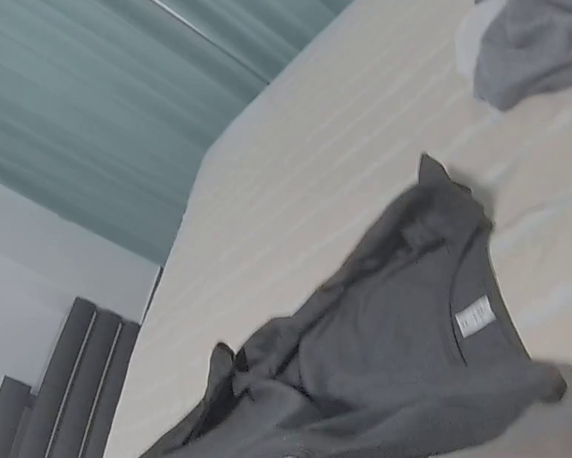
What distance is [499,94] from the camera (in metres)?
0.37

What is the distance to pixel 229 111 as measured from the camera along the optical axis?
1.81 metres

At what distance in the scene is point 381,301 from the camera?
38.3 cm

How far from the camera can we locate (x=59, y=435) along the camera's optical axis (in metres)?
1.78

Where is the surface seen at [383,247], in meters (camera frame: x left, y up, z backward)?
(-0.099, -0.018, -0.382)

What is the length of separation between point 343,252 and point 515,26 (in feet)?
1.06

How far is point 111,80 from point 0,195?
1.23 m

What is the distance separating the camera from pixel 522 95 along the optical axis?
35.8cm

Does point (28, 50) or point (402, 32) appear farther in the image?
point (28, 50)

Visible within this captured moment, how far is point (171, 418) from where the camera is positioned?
0.62m

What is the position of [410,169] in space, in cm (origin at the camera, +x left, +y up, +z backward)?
(-15.3, 7.5, -46.3)

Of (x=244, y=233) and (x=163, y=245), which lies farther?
(x=163, y=245)

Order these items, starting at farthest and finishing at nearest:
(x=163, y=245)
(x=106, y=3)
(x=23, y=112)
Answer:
(x=163, y=245)
(x=23, y=112)
(x=106, y=3)

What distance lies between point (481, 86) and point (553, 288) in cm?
24.9

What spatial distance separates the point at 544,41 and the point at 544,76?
35 millimetres

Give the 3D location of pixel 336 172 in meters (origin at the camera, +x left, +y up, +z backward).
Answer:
(-0.081, 0.091, -0.609)

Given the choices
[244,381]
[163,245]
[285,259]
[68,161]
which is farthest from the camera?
[163,245]

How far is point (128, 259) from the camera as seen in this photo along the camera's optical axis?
8.658 ft

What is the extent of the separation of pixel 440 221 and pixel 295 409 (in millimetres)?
234

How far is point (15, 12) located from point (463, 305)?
2102 mm

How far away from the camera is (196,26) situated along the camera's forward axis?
1523 mm

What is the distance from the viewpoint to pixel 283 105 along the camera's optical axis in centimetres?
108.4
